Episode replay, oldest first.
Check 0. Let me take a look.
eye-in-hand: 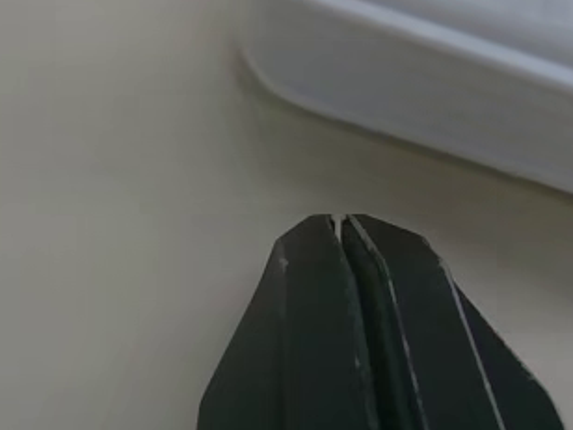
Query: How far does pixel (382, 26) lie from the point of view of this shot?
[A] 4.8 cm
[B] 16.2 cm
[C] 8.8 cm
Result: C
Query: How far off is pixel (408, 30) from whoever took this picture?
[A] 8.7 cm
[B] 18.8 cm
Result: A
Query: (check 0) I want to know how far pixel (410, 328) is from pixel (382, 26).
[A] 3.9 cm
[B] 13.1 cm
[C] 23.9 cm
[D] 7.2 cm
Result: A
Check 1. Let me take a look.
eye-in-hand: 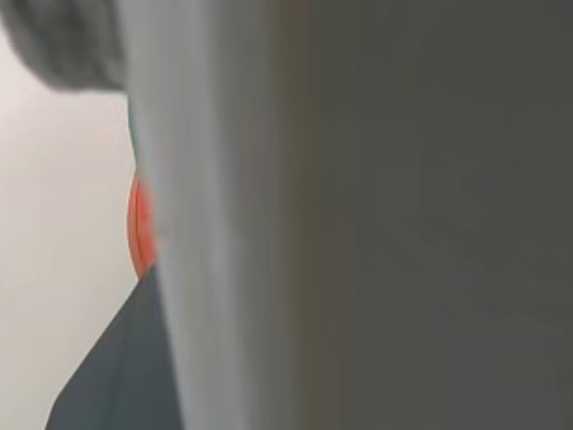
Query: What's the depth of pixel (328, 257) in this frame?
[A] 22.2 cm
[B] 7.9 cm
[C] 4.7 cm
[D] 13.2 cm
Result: C
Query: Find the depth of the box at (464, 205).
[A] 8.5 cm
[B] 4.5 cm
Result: B
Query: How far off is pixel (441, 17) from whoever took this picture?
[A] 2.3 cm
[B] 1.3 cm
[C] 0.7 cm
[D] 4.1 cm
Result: D
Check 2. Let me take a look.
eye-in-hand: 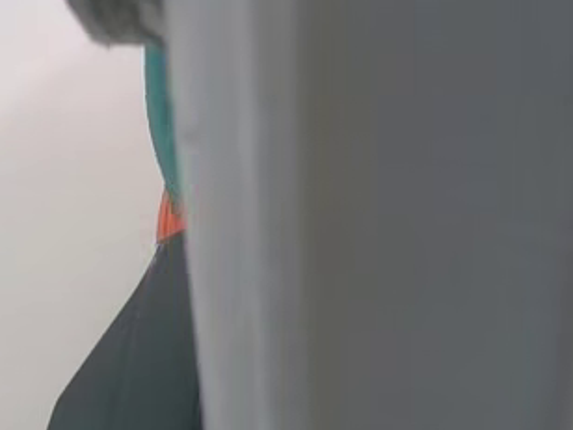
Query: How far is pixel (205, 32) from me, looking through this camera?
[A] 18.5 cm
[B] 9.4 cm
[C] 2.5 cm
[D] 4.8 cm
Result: D
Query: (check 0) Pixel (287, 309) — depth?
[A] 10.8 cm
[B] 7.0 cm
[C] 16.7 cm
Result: B
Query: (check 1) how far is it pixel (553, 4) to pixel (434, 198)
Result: 1.3 cm
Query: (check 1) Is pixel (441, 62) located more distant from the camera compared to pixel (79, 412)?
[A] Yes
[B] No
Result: B
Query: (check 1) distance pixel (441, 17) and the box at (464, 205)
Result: 1.2 cm
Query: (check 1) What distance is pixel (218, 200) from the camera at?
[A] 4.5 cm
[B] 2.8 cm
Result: A
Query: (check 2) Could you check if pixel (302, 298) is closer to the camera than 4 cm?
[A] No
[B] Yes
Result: A
